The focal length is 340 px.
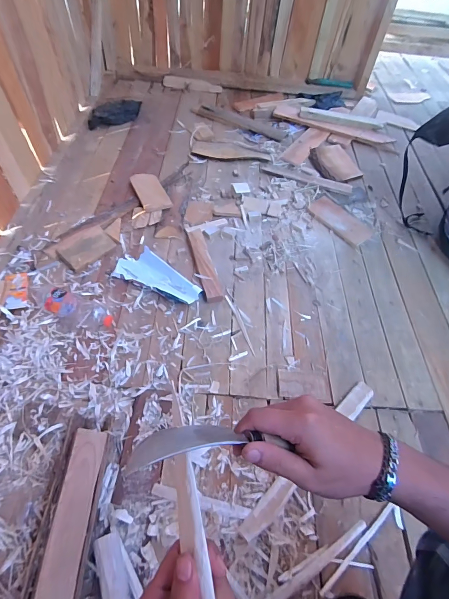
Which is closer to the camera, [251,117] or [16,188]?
[16,188]

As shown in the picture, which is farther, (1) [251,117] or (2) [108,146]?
(1) [251,117]

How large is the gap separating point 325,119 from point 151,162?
2.806ft

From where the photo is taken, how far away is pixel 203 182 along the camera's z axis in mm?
1308

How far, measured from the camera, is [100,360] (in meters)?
0.83

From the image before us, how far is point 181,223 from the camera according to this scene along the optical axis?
1.15m

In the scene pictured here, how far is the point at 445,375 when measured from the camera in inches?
35.19

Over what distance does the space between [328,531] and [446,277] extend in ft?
2.89

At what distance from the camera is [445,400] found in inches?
33.58

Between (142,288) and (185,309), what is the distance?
5.37 inches

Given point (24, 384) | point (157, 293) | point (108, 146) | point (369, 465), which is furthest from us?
point (108, 146)

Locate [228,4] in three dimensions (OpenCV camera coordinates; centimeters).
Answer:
(1.9, -139.6, 160.9)

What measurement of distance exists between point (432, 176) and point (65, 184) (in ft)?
4.78

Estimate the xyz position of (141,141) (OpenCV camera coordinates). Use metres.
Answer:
(-0.351, -0.668, 1.436)

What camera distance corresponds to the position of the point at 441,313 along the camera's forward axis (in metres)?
1.02

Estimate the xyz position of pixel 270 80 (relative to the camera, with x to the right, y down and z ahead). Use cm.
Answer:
(24.8, -117.9, 182.9)

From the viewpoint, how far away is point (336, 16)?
162.0cm

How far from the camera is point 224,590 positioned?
22.6 cm

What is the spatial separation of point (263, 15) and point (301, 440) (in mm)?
2011

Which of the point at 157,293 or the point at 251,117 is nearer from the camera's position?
the point at 157,293

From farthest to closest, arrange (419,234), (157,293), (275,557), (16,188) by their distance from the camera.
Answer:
(419,234)
(16,188)
(157,293)
(275,557)

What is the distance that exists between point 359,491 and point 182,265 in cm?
84.8

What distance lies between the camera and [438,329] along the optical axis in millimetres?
984
